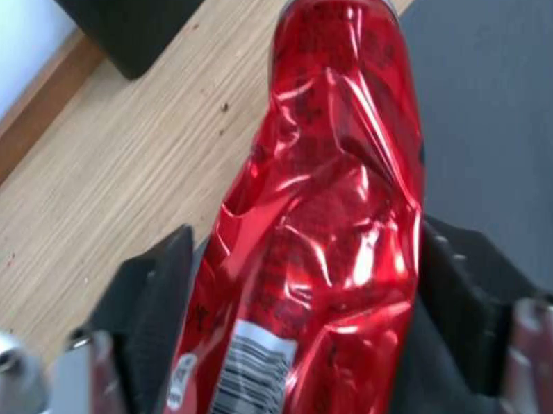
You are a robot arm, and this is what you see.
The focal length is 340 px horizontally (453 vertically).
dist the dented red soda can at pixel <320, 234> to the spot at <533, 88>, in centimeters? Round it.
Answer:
~11 cm
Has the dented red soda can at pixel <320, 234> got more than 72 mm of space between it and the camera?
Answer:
yes
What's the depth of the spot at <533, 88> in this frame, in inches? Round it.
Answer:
6 in.
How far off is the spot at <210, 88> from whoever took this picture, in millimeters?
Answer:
230 mm from the camera.
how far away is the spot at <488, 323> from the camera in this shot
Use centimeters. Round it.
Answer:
Roughly 9 cm.
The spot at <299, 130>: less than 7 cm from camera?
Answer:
no
